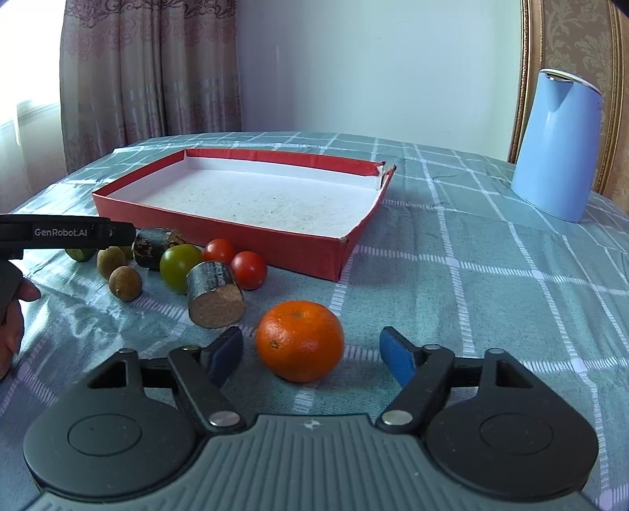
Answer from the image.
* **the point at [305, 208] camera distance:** 12.2 in
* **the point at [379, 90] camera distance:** 38.9 in
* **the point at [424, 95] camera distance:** 35.9 in
